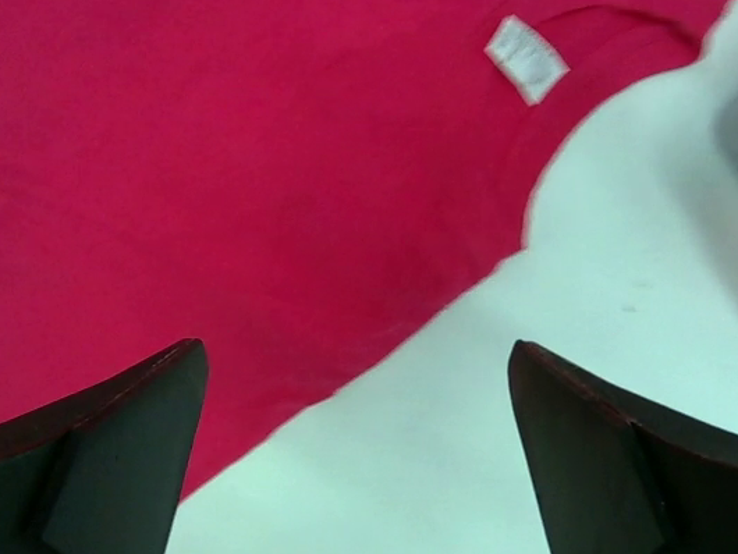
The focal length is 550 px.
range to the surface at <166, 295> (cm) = 29
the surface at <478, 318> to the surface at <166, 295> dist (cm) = 18
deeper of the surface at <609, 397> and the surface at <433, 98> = surface at <433, 98>
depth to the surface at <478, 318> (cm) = 32
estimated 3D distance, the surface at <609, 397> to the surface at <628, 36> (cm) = 26
